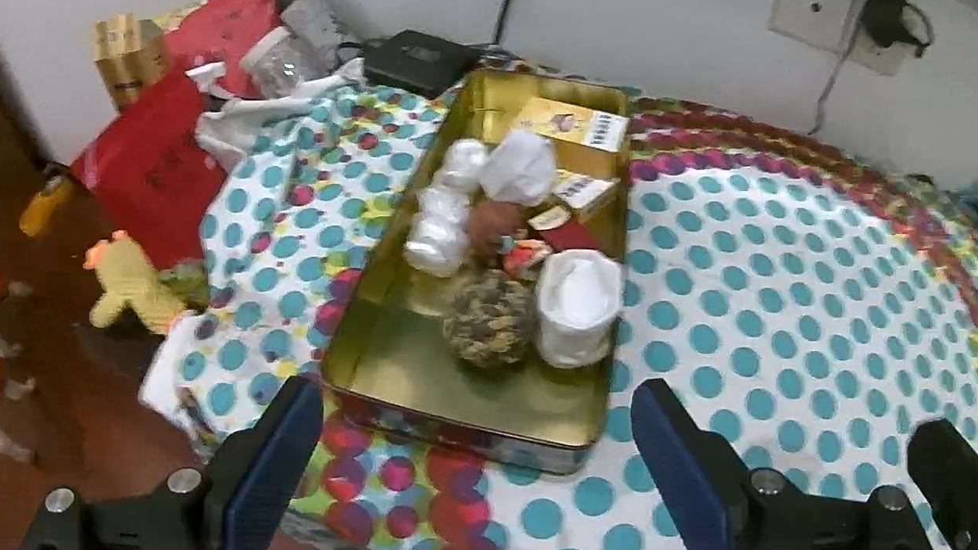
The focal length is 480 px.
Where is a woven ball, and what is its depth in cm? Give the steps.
Location: (489, 328)
Endpoints: (472, 363), (512, 280)
Apparent size = sqrt((512 - 472)^2 + (363 - 280)^2) = 92 px
Real size ≈ 5.4 cm
Distance from the camera = focal length * real size / apparent size = 480 * 5.4 / 92 = 28.2 cm
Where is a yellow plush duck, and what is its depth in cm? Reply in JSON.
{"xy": [120, 264], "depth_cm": 47.3}
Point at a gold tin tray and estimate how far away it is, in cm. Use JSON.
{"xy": [389, 363], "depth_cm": 30.0}
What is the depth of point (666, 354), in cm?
30.3
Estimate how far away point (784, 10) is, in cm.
37.8
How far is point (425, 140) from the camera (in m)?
0.450
